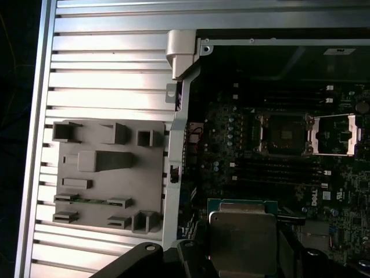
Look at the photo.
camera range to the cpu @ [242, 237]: 14 cm
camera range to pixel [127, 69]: 45 cm
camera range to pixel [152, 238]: 41 cm
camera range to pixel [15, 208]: 142 cm
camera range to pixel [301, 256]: 11 cm
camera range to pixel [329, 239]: 35 cm
